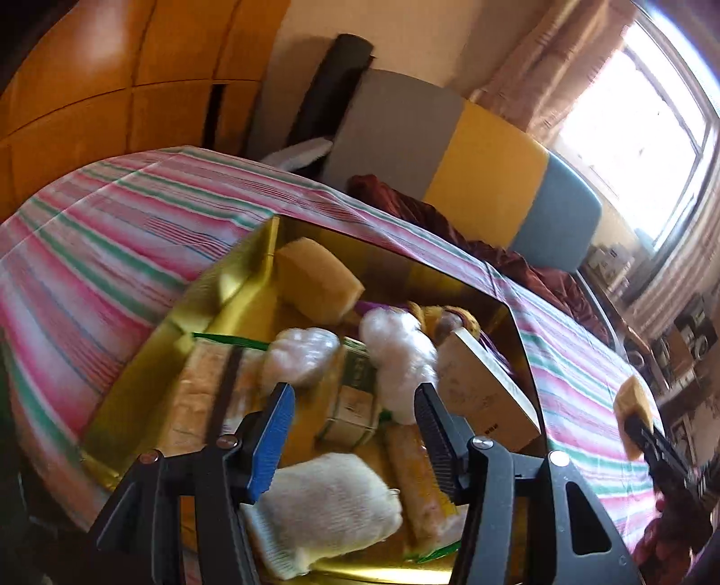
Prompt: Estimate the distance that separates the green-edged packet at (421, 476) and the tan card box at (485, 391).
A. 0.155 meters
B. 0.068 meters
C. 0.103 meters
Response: B

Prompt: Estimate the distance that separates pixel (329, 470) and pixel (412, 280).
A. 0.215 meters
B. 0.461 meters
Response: A

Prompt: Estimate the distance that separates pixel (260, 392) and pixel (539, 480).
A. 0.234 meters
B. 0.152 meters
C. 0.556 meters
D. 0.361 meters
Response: B

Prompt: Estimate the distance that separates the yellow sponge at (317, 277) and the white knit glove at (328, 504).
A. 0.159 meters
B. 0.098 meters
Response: A

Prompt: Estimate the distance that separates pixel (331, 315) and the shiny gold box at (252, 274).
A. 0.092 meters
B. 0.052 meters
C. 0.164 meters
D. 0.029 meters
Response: A

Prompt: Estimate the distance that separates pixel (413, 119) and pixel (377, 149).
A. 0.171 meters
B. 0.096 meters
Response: A

